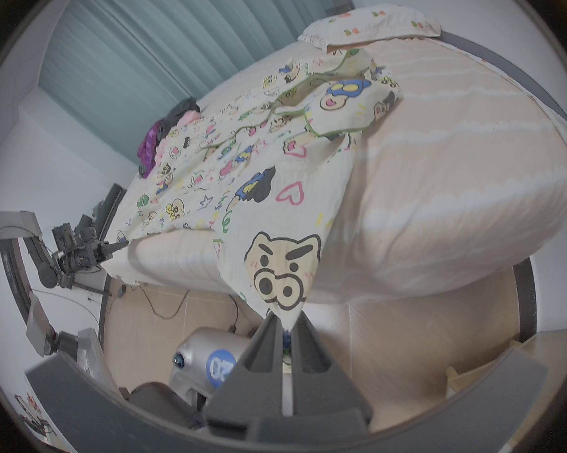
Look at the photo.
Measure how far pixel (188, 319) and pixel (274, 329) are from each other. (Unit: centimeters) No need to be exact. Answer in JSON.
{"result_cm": 89}
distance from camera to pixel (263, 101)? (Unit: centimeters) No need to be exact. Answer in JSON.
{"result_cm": 29}
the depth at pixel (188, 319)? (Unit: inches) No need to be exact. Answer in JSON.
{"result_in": 27}
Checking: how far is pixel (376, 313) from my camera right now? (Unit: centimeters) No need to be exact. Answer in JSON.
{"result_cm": 40}
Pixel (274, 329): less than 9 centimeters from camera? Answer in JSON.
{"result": true}
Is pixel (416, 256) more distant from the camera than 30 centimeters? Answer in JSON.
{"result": false}
